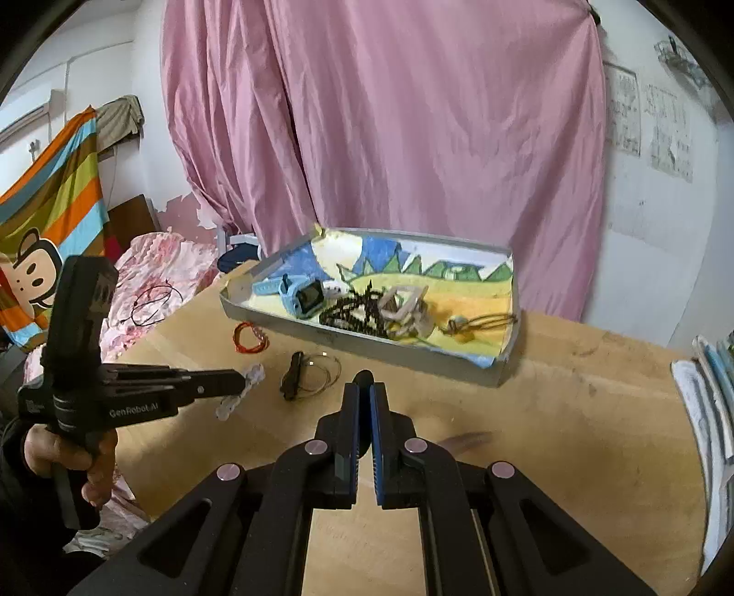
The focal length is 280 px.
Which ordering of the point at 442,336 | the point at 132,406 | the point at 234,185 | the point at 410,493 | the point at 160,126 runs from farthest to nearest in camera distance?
1. the point at 160,126
2. the point at 234,185
3. the point at 442,336
4. the point at 132,406
5. the point at 410,493

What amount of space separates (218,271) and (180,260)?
0.56 m

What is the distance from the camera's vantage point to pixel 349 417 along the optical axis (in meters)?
0.10

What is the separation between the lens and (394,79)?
596 millimetres

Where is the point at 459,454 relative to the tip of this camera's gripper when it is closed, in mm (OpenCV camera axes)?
(70, 62, 52)

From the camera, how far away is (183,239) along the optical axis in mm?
1530

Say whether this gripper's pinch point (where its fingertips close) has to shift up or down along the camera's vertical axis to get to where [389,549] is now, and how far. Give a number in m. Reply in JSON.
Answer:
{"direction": "down", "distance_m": 0.107}

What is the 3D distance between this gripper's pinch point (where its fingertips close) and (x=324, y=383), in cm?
13.1

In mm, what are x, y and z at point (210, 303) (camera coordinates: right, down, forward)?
(-242, -26, 402)

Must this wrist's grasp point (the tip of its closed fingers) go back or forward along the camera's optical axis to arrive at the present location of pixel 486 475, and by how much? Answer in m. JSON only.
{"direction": "back", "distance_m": 0.061}

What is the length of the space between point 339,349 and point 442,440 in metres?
0.14

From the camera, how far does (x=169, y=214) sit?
178.0 centimetres

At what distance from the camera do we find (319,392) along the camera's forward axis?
0.24 meters

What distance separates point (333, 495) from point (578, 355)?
29.3 centimetres

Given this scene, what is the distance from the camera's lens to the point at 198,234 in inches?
66.04

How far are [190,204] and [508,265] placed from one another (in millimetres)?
1988

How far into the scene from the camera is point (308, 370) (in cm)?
26.8

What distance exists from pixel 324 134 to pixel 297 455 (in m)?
0.91

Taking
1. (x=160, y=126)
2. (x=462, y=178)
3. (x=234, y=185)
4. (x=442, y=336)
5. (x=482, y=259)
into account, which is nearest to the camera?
(x=442, y=336)

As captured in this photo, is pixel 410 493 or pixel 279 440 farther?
pixel 279 440

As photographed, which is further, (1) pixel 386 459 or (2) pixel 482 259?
(2) pixel 482 259

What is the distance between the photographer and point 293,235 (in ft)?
2.91

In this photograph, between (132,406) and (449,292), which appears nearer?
(132,406)

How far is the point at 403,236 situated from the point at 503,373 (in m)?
0.29

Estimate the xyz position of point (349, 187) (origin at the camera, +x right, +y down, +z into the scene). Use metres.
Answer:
(-0.044, -0.435, 0.856)

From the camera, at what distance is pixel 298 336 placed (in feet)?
1.00

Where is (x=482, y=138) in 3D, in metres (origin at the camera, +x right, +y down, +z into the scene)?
(0.313, -0.474, 0.577)
